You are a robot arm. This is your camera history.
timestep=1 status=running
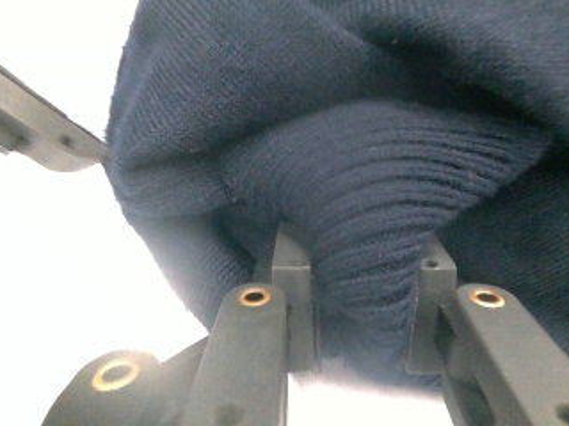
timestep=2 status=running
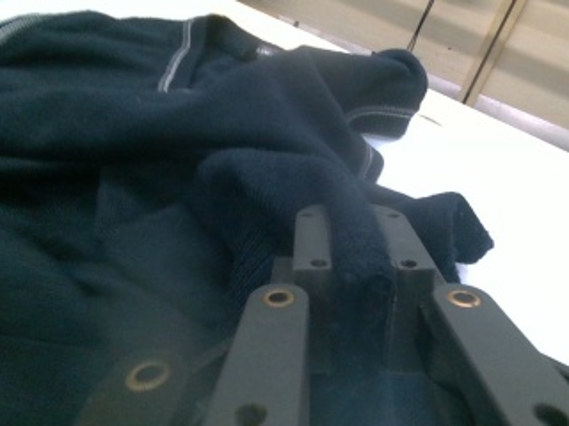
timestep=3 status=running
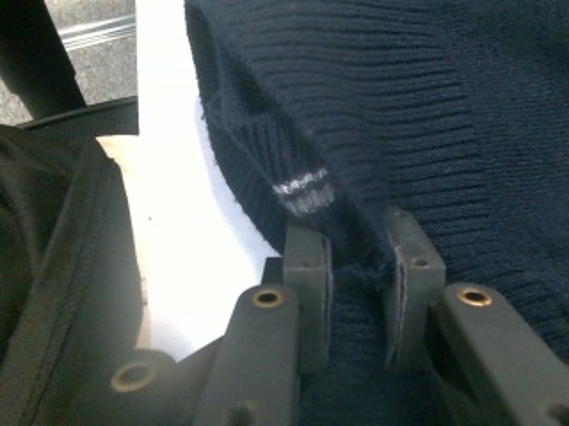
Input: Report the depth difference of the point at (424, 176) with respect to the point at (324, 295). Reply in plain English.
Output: Around 3.6cm deeper.
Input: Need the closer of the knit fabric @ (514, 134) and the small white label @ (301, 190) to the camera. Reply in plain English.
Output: The small white label, I think.
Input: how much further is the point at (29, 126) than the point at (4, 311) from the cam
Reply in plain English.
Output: It's 22.4cm deeper.
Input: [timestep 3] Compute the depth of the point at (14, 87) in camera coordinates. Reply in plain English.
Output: It's about 40.7cm away.
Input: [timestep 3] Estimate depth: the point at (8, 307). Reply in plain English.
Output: 17.8cm, roughly.
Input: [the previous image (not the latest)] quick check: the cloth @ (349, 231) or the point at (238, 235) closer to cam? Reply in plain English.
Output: The cloth @ (349, 231), by the look of it.
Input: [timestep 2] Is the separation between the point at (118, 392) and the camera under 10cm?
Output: yes
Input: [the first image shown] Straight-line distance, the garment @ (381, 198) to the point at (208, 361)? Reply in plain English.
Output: About 4.4cm apart.
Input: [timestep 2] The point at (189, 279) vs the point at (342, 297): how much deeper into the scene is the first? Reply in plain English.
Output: Estimated 9.3cm.
